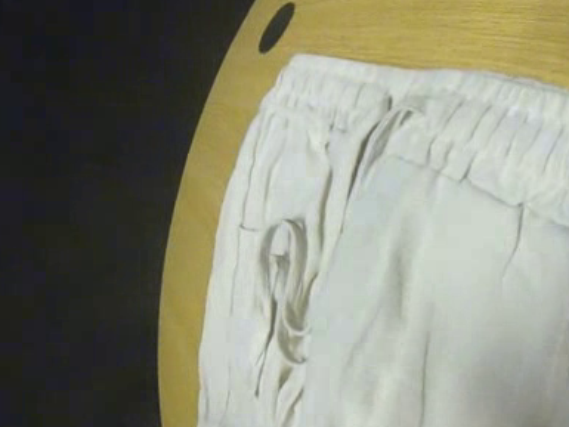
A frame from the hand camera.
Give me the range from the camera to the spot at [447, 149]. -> About 6.6 inches
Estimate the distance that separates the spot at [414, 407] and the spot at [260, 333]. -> About 5.2 inches
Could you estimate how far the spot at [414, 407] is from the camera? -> About 6.1 inches
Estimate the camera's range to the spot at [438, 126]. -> About 7.0 inches
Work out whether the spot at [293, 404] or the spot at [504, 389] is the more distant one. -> The spot at [293, 404]
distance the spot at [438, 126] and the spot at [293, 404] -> About 6.9 inches
